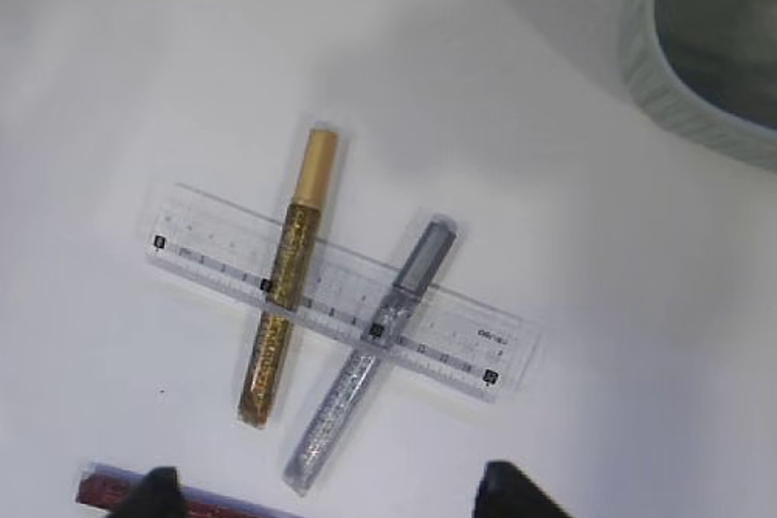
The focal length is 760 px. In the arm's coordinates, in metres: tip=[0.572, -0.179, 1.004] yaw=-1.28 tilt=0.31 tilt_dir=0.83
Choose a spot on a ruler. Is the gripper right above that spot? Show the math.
Ruler: pixel (337, 290)
Where the gripper would land: (395, 310)
Offset right in the image ≈ -0.025 m
Offset up in the image ≈ 0.007 m
Image right, in the arm's axes = (cos(yaw), sin(yaw)) = (cos(-1.28), sin(-1.28)) = (0.287, -0.958)
Image up, in the arm's axes = (-sin(yaw), cos(yaw)) = (0.958, 0.287)
Move = offset right * image right + offset up * image up = -0.025 * (0.287, -0.958) + 0.007 * (0.958, 0.287) = (0.000, 0.026) m
Goal = tip + move = (0.572, -0.179) + (0.000, 0.026) = (0.572, -0.153) m
Length of the move = sqrt(0.000^2 + 0.026^2) = 0.026 m
Lined up (within 0.02 m)? 0.026 >= 0.02, so no
